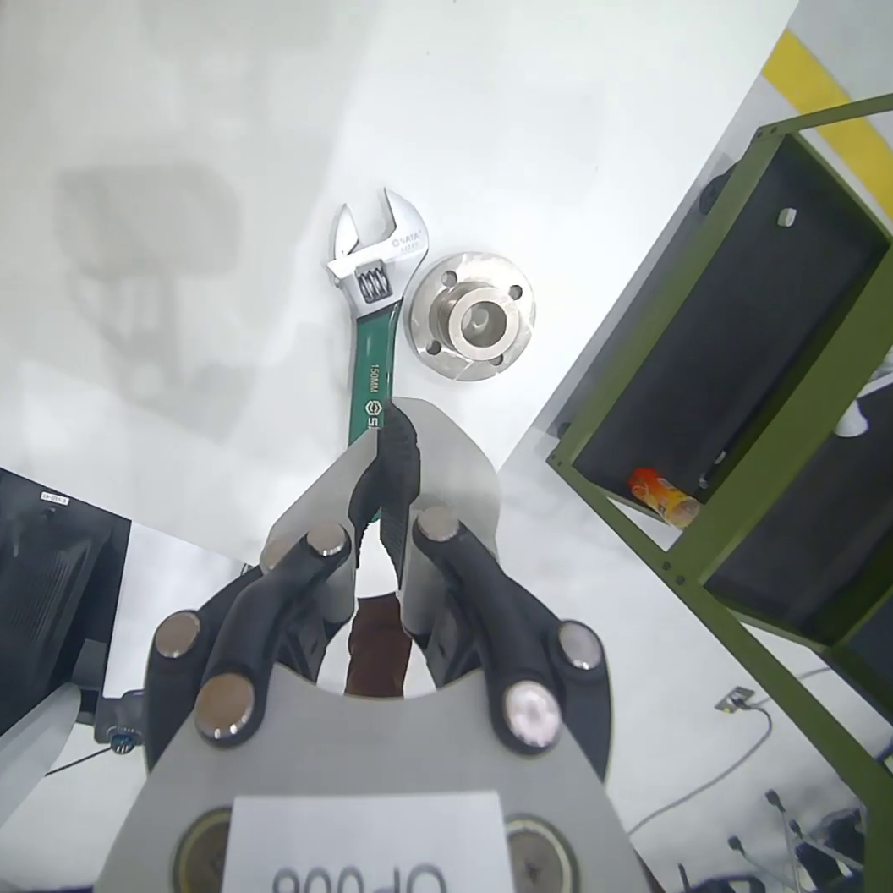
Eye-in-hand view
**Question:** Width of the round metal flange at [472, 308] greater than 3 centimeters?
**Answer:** Yes

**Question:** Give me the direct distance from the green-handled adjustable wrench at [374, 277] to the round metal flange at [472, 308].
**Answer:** 4.4 centimeters

